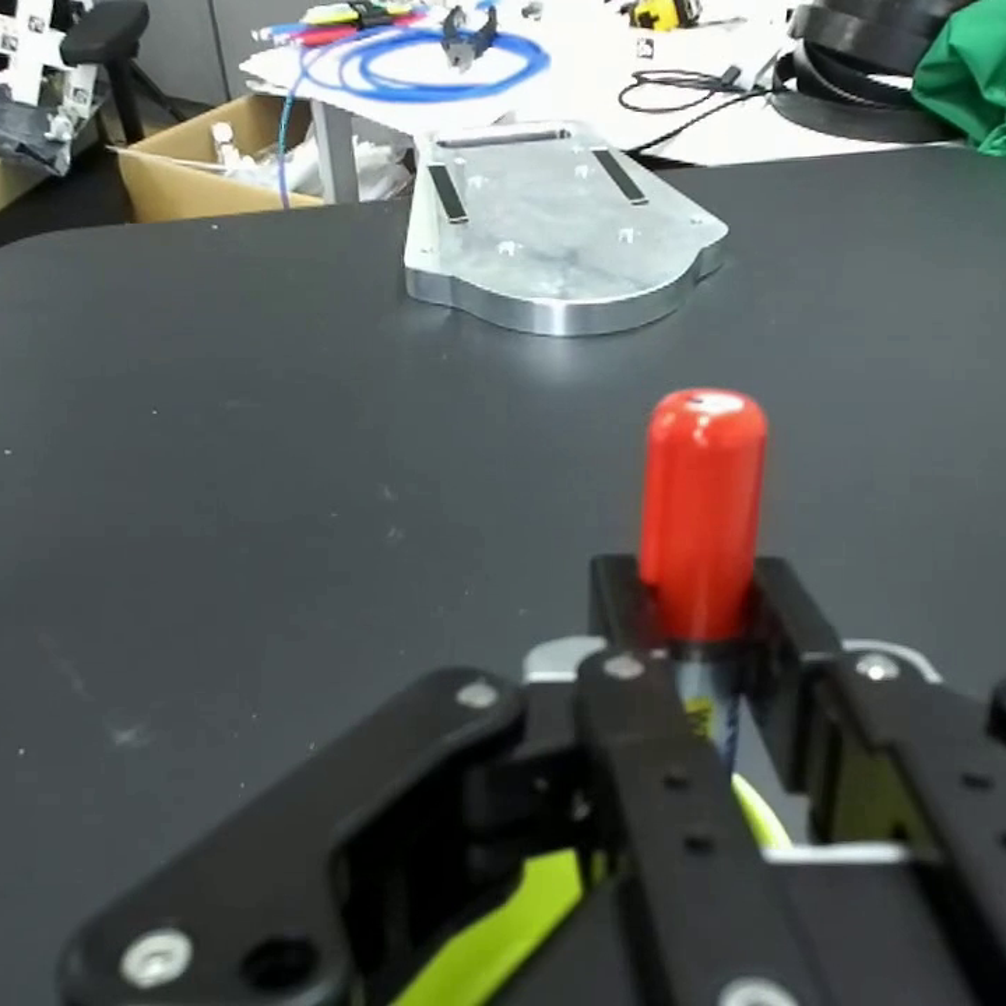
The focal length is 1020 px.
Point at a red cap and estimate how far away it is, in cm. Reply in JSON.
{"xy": [709, 424], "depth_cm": 15.7}
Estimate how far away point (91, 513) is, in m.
0.44
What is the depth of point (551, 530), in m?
0.42
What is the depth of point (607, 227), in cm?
60.6
